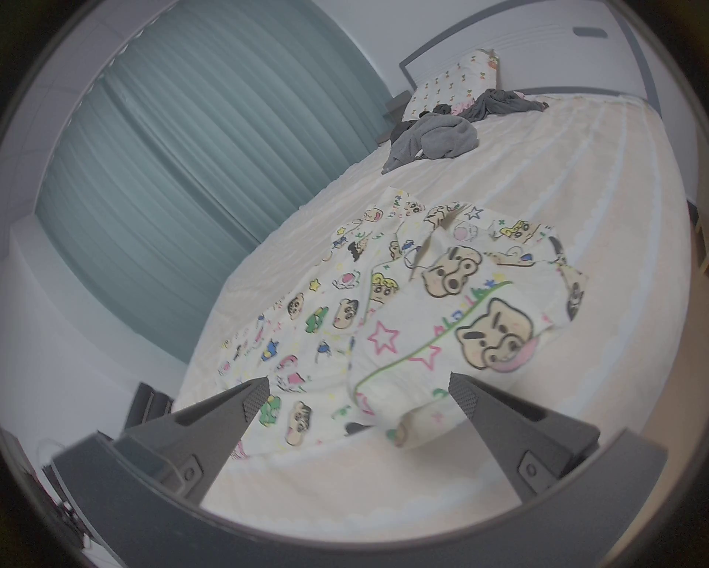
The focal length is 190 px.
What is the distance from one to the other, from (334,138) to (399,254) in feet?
4.959

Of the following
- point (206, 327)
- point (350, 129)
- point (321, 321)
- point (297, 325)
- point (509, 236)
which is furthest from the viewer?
point (350, 129)

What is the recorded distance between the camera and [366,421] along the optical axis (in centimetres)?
14.0

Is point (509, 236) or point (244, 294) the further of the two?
point (244, 294)

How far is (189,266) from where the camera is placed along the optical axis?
4.290 ft

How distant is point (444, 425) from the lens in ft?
0.354

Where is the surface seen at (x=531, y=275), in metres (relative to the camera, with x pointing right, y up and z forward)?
(0.145, 0.007, 0.122)

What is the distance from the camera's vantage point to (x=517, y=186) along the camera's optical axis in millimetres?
212

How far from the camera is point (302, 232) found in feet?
2.304

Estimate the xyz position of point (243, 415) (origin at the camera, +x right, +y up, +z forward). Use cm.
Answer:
(-4.7, -5.5, 6.4)

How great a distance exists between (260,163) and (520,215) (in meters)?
1.556

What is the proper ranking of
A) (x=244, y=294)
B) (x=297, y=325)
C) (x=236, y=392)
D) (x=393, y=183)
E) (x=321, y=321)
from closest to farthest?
(x=236, y=392)
(x=321, y=321)
(x=297, y=325)
(x=393, y=183)
(x=244, y=294)

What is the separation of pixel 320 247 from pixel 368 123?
1.567 metres

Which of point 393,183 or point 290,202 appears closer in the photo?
point 393,183

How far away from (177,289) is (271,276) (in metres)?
1.537

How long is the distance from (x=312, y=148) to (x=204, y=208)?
37.12 inches

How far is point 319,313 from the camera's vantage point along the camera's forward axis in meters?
0.304

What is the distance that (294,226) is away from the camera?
89.5 cm

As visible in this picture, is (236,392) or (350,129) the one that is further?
(350,129)

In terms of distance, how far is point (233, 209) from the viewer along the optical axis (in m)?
1.251

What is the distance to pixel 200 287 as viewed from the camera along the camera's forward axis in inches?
55.88

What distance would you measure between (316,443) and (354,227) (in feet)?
1.242

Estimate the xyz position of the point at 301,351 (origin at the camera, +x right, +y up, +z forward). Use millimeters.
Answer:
(-77, -98, 265)
